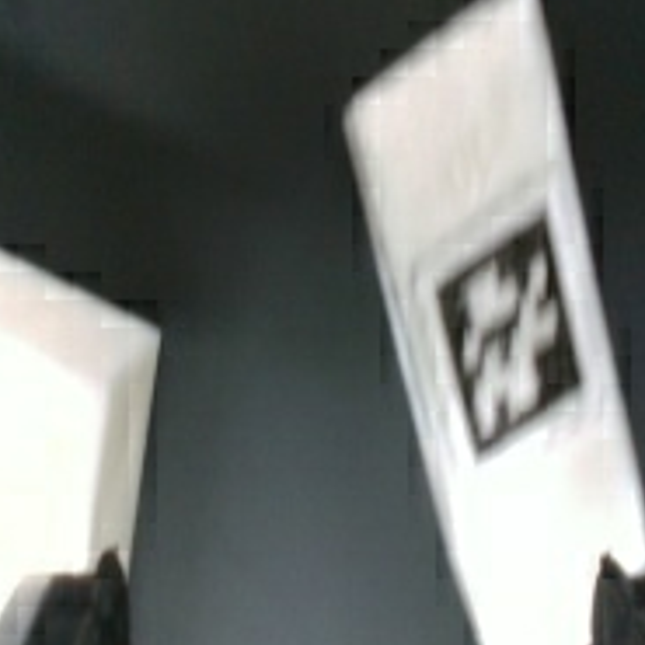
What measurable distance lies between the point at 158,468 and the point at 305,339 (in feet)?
0.119

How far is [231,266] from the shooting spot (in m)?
0.119

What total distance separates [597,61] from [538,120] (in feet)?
0.130

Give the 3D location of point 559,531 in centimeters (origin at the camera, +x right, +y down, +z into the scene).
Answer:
(4.1, 2.0, 9.4)

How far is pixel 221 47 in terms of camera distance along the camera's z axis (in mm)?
114

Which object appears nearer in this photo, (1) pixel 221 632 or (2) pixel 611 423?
(2) pixel 611 423

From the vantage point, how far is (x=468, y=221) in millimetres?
89

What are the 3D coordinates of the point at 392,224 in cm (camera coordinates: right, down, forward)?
(1.1, -0.9, 8.8)

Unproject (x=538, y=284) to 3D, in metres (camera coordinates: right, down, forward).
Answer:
(0.035, -0.004, 0.090)

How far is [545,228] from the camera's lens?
89 millimetres

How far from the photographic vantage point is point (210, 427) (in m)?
0.122

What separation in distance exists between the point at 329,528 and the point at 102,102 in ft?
0.232

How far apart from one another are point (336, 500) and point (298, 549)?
1.1 centimetres

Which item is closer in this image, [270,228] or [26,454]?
[26,454]

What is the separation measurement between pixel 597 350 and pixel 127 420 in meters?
0.085

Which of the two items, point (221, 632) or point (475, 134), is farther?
point (221, 632)

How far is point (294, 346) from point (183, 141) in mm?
34

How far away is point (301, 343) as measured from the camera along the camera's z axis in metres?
0.121

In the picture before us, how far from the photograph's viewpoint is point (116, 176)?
0.382 ft

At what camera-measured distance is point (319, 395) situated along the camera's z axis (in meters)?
0.122

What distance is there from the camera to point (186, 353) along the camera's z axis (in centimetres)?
12.0
